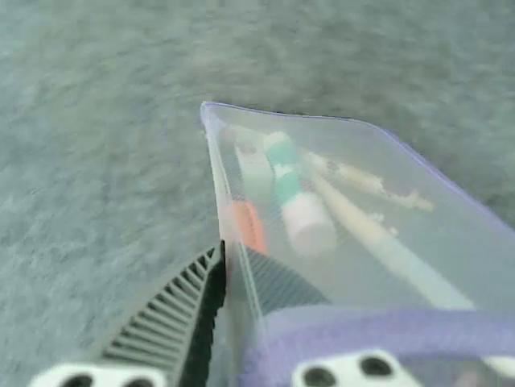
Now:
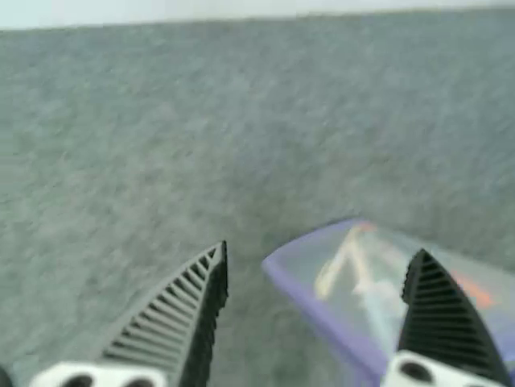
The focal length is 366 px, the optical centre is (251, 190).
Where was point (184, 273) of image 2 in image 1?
on the gripper
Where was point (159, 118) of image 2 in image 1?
out of view
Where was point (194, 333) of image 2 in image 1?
on the gripper
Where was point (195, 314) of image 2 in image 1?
on the gripper
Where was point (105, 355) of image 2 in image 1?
on the gripper
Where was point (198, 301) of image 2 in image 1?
on the gripper
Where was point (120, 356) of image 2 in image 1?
on the gripper
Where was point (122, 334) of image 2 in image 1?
on the gripper
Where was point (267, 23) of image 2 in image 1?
out of view
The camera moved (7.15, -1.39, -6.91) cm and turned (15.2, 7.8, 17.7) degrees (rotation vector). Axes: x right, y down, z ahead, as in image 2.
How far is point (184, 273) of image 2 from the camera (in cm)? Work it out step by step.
Match in image 1: it moves with the camera, so can't triangulate
Depth by eye ≈ 11.2 cm
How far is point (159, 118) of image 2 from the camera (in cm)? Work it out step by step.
Match in image 1: out of view, so can't triangulate
Depth by eye ≈ 33.4 cm
